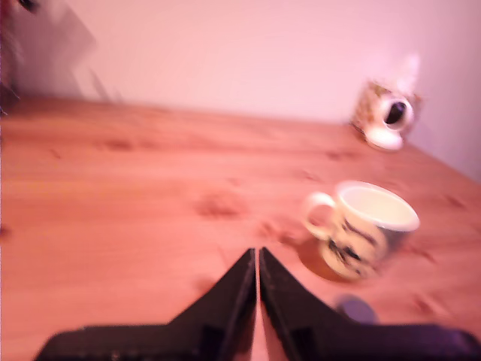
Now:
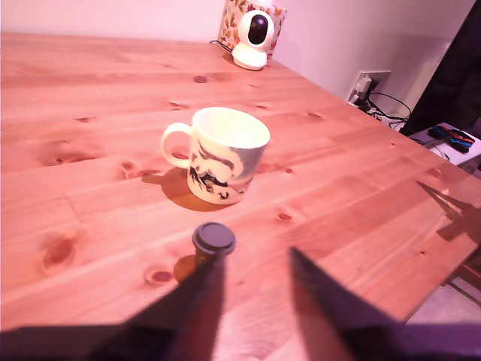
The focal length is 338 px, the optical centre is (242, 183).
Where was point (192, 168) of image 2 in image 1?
[331, 239]
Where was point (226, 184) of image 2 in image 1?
[363, 260]
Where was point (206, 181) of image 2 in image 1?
[343, 254]
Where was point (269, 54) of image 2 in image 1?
[405, 138]
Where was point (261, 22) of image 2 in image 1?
[401, 109]
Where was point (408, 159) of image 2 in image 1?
out of view
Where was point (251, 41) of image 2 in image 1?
[388, 126]
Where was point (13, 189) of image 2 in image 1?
[179, 231]
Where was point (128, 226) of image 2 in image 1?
hidden
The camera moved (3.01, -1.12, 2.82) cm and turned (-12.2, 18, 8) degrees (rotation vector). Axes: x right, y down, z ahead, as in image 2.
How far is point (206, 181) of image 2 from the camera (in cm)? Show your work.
Same point in image 1: (343, 254)
Lens distortion: small
Corrected for the turn = (343, 254) rotated by (12.2, -18, -8) degrees = (236, 173)
Shift in x = 236 - 206 = 30 px
Pixels from centre = 236 - 242 = -6 px
Depth = (focal length * move right - pixels from centre * move ahead) / shift = (338 * 3.01 - (-6) * 2.82) / 30 = (1017.38 - (-16.92)) / 30 = 1034.3 / 30 = 34.5 cm
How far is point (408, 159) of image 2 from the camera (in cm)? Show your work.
Same point in image 1: out of view, so can't triangulate
Depth by eye ~ 60.2 cm
